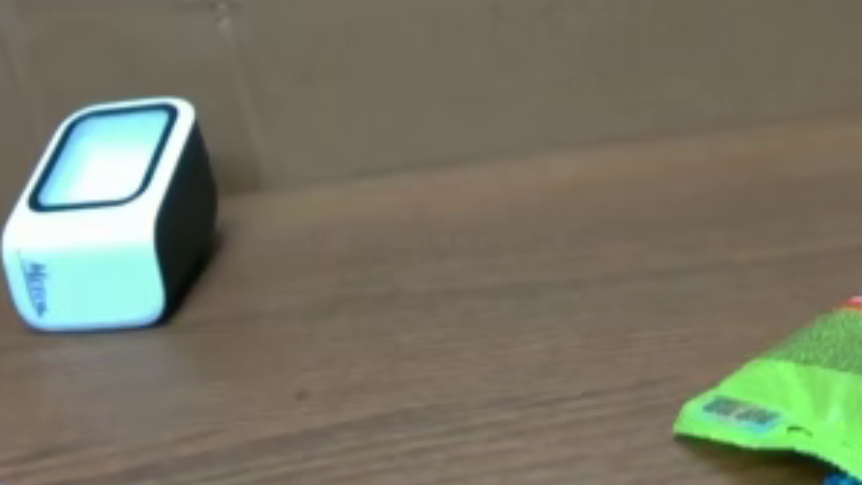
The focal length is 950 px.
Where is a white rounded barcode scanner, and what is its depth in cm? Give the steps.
Position in the image: (111, 230)
Opposite edges: (13, 214), (216, 214)
Size in pixels = 216 - 13 = 203 px
Physical size ≈ 11.1 cm
Depth = focal length * physical size / size in pixels = 950 * 11.1 / 203 = 51.9 cm
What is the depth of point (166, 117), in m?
0.55
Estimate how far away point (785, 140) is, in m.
0.60
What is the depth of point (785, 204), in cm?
52.3
